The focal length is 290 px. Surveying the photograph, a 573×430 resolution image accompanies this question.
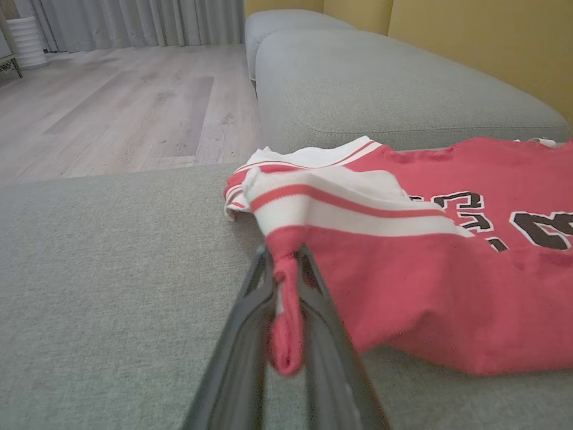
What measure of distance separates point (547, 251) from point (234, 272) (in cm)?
19.1

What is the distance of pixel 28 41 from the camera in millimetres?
2249

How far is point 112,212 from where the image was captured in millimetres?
234

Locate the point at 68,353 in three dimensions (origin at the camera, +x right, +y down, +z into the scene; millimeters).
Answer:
(-108, 69, 136)

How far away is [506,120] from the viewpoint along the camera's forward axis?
0.513m

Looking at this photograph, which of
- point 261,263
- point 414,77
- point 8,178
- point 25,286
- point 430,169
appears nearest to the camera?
point 261,263

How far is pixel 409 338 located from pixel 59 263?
0.703 feet

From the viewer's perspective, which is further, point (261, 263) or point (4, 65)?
point (4, 65)

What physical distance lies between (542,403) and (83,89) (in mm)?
2380

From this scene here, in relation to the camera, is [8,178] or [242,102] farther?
[242,102]

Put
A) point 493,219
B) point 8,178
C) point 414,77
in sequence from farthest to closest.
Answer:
point 8,178, point 414,77, point 493,219

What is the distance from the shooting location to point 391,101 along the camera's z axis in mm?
525

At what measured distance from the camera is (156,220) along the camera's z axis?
223mm

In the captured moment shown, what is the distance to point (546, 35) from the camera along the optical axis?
630mm

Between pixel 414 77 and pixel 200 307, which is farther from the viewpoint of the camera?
pixel 414 77

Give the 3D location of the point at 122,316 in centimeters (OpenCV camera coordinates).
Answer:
(-8.9, 5.5, 15.3)

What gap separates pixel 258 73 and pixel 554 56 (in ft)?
2.963

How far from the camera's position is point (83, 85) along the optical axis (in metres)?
1.918

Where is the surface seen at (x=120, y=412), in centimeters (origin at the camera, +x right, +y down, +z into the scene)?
(-7.1, 8.4, 11.6)

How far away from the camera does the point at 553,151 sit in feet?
1.003

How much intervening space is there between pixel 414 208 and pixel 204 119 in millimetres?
1434

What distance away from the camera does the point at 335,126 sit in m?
0.486

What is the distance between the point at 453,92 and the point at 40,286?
665 millimetres
